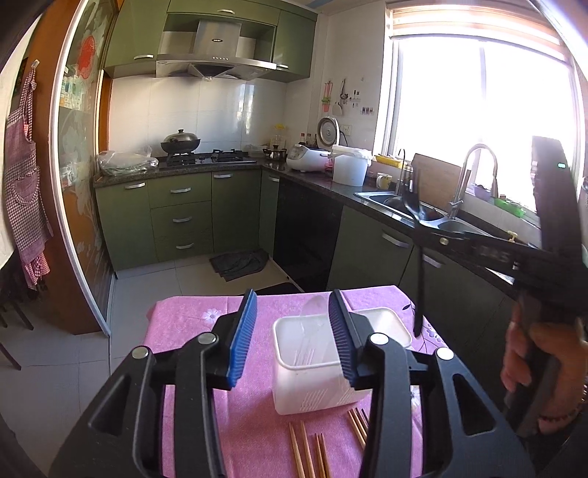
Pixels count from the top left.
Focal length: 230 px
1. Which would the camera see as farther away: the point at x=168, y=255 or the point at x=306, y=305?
The point at x=168, y=255
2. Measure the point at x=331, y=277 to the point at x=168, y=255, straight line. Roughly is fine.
1.2 m
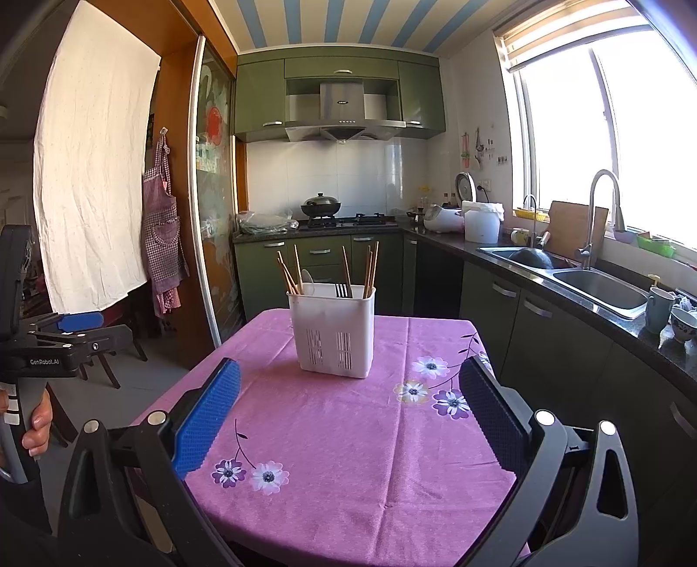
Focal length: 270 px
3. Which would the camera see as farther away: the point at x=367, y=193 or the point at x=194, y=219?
The point at x=367, y=193
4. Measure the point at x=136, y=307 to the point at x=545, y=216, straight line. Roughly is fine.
3.1 m
